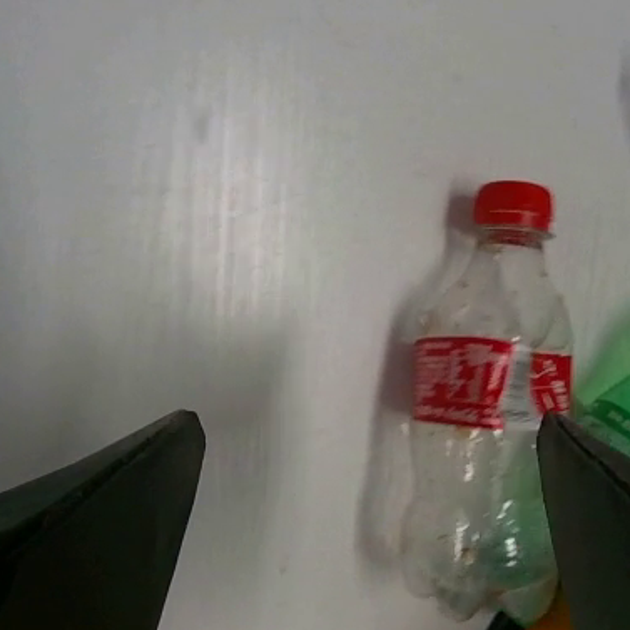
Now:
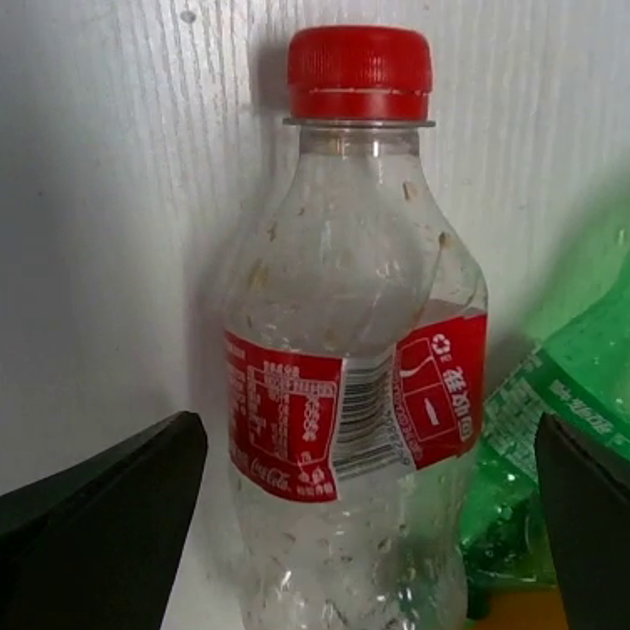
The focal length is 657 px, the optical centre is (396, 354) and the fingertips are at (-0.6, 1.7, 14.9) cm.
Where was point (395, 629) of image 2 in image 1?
[515, 549]
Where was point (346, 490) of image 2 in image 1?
[508, 428]
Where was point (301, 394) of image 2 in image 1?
[490, 361]
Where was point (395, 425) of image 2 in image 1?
[530, 401]
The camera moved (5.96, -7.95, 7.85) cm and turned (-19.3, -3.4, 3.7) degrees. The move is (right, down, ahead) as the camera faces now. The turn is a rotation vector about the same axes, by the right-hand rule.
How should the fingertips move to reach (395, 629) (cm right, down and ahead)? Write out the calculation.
Same point in image 1: (515, 549)
Lens distortion: small
Corrected for the turn = (515, 549) rotated by (19.3, 3.4, -3.7) degrees = (556, 314)
Parallax in y = 314 - 629 = -315 px
Pixels from centre = 314 - 354 = -40 px
Depth = (focal length × move down - pixels from centre × move ahead) / parallax = (657 × (-7.95) - (-40) × 7.85) / (-315) = (-5223.15 - (-314)) / (-315) = -4909.15 / (-315) = 15.6 cm
Right of the camera = (x - centre x) × depth / focal length = (395 - 396) × 15.6 / 657 = 0.0 cm
Down from the camera = (y - centre y) × depth / focal length = (629 - 354) × 15.6 / 657 = 6.5 cm
Offset = (right, down, depth) - fingertips = (0.0, 6.5, 15.6) - (-0.6, 1.7, 14.9) = (0.6, 4.8, 0.7) cm
Between the fingers? no
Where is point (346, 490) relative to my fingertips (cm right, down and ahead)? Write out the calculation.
Same point in image 1: (508, 428)
Lens distortion: small
Corrected for the turn = (508, 428) rotated by (19.3, 3.4, -3.7) degrees = (549, 194)
Parallax in y = 194 - 490 = -296 px
Pixels from centre = 194 - 354 = -160 px
Depth = (focal length × move down - pixels from centre × move ahead) / parallax = (657 × (-7.95) - (-160) × 7.85) / (-296) = (-5223.15 - (-1256)) / (-296) = -3967.15 / (-296) = 13.4 cm
Right of the camera = (x - centre x) × depth / focal length = (346 - 396) × 13.4 / 657 = -1.0 cm
Down from the camera = (y - centre y) × depth / focal length = (490 - 354) × 13.4 / 657 = 2.8 cm
Offset = (right, down, depth) - fingertips = (-1.0, 2.8, 13.4) - (-0.6, 1.7, 14.9) = (-0.4, 1.1, -1.5) cm
Between the fingers? yes
